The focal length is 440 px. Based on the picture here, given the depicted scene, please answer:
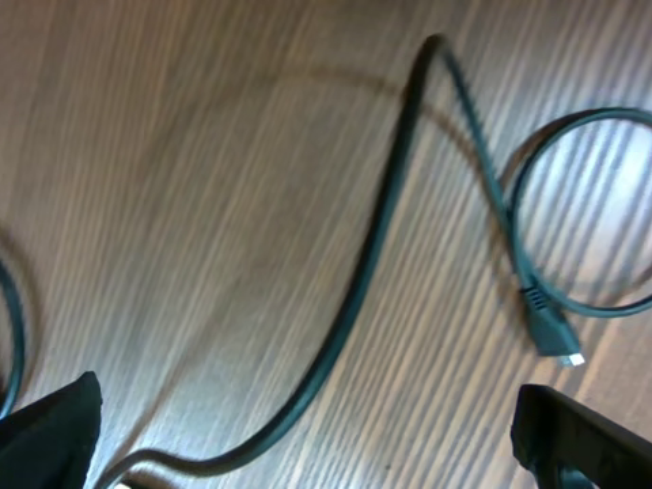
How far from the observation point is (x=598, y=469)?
2.85 inches

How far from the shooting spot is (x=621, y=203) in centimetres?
23.8

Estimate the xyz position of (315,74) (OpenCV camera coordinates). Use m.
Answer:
(-0.005, -0.080, 0.207)

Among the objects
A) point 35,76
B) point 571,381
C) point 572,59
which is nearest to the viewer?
point 35,76

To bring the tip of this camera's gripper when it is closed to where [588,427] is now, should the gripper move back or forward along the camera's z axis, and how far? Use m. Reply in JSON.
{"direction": "back", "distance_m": 0.020}

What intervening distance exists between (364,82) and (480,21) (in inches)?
2.49

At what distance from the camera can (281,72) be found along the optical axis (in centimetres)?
20.5

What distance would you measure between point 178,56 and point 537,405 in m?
0.195

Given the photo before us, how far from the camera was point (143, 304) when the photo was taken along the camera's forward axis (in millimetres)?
214

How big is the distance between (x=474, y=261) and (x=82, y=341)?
203mm

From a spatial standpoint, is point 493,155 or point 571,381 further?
point 571,381

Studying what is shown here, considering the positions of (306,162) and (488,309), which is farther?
(488,309)

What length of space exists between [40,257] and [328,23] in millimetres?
175

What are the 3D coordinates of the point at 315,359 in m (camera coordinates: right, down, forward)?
(-0.006, 0.060, 0.230)

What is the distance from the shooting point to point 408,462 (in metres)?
0.247

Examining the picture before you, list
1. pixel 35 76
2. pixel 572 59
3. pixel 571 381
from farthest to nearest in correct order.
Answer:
pixel 571 381 > pixel 572 59 > pixel 35 76

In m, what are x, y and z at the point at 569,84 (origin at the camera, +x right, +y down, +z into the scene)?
(0.122, -0.080, 0.223)

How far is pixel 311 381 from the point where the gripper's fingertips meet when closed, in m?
0.140

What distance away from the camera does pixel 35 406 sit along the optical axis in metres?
0.075

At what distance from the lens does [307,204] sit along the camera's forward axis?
21.6 cm

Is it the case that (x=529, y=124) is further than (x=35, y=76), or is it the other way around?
(x=529, y=124)

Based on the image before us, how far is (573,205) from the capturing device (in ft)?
0.768

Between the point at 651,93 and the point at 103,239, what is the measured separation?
0.285 metres

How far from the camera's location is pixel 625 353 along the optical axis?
0.253 m

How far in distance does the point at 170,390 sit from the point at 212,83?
153 millimetres

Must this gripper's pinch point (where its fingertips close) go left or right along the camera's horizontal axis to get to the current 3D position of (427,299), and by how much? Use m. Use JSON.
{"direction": "right", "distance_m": 0.056}

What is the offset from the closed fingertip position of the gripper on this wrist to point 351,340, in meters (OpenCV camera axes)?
(0.016, 0.015, 0.136)
